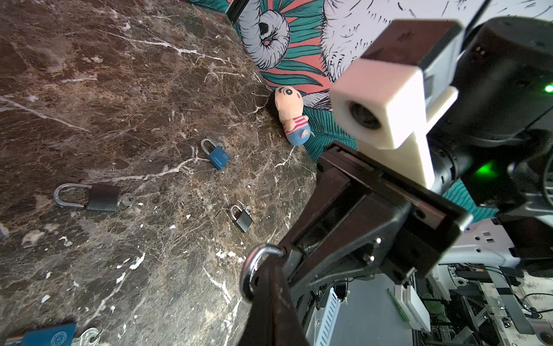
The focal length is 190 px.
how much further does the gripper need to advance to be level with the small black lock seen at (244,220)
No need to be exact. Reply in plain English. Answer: Around 0.24 meters to go.
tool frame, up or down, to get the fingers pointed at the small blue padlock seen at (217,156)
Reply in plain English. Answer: The gripper should go down.
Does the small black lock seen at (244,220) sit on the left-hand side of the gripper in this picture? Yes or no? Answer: yes
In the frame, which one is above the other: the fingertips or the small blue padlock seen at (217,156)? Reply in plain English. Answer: The small blue padlock seen at (217,156) appears above the fingertips in the frame.
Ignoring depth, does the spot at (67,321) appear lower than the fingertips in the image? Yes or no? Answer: Yes.
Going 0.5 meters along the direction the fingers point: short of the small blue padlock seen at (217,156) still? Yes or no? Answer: no
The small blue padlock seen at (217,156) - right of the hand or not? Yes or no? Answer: no
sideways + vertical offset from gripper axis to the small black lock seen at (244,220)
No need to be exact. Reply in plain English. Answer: Go 0.05 meters to the left and 0.17 meters down.
